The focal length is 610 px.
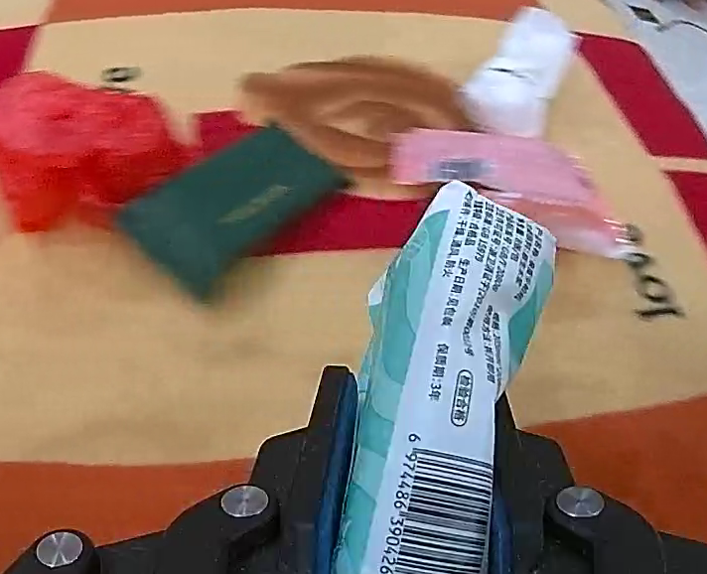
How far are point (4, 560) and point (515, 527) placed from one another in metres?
0.167

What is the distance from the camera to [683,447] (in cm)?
21.0

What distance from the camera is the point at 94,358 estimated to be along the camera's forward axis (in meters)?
0.204

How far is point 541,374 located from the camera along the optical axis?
223mm

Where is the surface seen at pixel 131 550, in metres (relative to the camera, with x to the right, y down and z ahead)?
(-0.032, 0.037, 0.077)

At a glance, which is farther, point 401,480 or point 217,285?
point 217,285

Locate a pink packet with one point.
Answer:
[497,169]

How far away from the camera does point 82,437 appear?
0.187 m

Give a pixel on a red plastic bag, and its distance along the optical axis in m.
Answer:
[70,148], 0.203 m

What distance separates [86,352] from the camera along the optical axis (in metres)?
0.205

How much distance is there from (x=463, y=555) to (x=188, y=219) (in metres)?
0.170

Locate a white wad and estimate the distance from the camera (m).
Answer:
(516, 70), 0.294 m

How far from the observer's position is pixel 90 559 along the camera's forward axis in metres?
0.070

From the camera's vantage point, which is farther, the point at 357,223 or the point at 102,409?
the point at 357,223

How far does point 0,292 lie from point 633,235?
0.916ft

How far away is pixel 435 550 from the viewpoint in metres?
0.079

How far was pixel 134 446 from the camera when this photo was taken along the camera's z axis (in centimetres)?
18.8

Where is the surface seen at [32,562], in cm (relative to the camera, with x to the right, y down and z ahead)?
(-4.3, 3.7, 6.7)

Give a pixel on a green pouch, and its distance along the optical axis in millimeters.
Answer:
[228,213], 226 millimeters

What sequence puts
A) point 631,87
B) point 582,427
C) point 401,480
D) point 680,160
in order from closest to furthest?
point 401,480 → point 582,427 → point 680,160 → point 631,87
